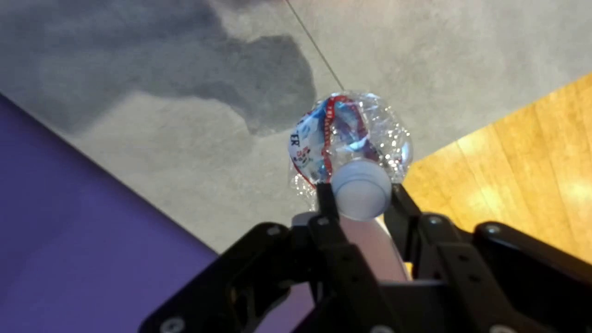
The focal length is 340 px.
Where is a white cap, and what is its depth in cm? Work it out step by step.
Pixel: (360, 179)
Edges: (354, 159), (371, 219)
Apparent span = √((371 - 354)² + (219 - 159)²) = 62 px
Real span ≈ 3.0 cm
Depth = focal length × real span / apparent span = 340 × 3.0 / 62 = 16.5 cm
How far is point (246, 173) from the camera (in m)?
0.33
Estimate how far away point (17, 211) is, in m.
0.25
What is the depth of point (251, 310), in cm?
10.3
